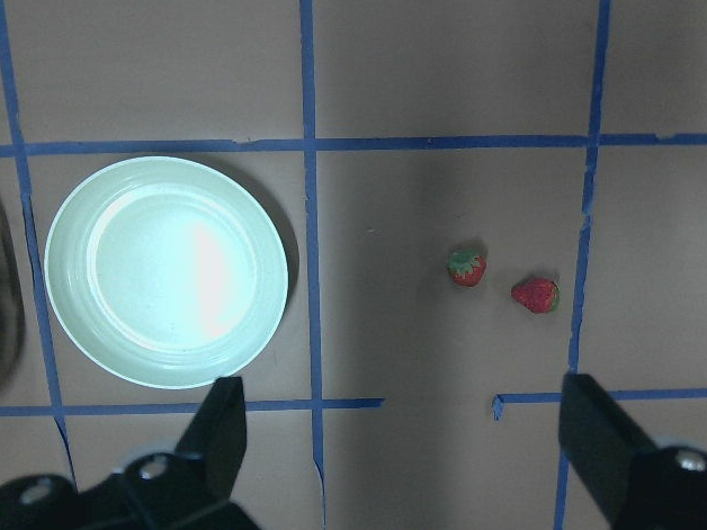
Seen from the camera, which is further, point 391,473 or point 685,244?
point 391,473

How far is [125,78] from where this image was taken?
421mm

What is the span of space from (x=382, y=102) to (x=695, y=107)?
26.3 cm

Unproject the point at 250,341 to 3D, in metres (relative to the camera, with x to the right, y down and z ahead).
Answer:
(-0.089, 0.066, 0.459)

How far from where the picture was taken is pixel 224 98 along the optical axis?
42.5 cm

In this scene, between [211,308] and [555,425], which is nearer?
[211,308]

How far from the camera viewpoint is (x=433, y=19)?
1.356 ft

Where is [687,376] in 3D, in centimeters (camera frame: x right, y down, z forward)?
(31.5, 10.5, 48.9)

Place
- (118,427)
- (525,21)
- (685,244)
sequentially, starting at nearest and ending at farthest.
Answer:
(525,21) < (685,244) < (118,427)

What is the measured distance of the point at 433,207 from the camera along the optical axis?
44.8cm

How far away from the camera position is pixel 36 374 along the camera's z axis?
0.477 meters

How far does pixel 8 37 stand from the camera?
41.2 cm

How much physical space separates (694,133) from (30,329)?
59.6cm

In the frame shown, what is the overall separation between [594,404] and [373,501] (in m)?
0.438

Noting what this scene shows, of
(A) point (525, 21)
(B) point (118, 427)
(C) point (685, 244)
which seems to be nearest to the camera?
(A) point (525, 21)

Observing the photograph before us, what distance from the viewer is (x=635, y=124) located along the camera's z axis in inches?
17.11

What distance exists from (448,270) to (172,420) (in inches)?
11.31

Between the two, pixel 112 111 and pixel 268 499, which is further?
pixel 268 499

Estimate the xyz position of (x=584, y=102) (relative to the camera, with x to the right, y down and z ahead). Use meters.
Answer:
(0.191, -0.134, 0.430)

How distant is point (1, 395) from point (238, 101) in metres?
0.342

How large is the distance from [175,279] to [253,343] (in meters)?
0.087

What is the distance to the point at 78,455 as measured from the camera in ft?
1.631

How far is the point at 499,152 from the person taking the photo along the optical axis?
1.436 ft
